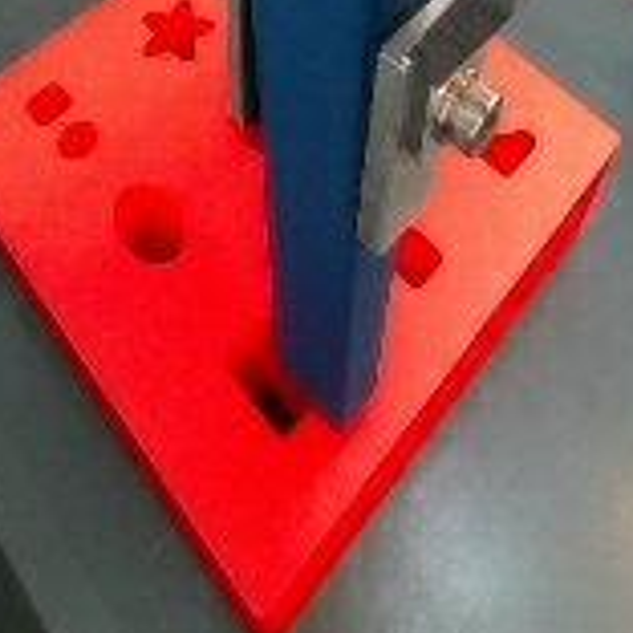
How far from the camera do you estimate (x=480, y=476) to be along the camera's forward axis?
280 millimetres

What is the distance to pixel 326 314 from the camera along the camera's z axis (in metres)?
0.176

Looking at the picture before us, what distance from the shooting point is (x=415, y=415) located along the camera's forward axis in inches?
9.35

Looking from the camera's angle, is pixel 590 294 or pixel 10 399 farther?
pixel 590 294

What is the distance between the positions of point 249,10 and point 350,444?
131mm

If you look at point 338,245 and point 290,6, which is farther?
point 338,245

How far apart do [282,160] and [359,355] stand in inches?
2.21

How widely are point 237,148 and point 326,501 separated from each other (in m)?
0.128

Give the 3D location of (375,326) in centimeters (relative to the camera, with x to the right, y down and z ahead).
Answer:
(1.7, 0.2, 18.8)

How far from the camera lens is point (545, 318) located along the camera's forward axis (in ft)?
1.028

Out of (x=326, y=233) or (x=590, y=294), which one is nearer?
(x=326, y=233)

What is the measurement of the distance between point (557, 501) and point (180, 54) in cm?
24.4

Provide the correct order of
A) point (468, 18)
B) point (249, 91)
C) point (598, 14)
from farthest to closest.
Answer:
point (598, 14)
point (249, 91)
point (468, 18)

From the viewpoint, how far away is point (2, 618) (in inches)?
9.00

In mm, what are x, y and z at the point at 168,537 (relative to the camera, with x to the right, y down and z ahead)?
(-62, 69, 264)

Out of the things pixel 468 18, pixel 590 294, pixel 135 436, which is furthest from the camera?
pixel 590 294

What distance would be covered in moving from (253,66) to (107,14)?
210 millimetres

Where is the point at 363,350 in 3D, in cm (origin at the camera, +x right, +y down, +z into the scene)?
(1.4, 0.8, 19.0)

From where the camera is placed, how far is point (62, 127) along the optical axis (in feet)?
0.937

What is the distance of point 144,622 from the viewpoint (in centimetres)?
25.0

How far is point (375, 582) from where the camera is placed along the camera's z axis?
0.855 feet

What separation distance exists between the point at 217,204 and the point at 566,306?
0.570 feet

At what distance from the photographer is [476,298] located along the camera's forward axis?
0.258 m
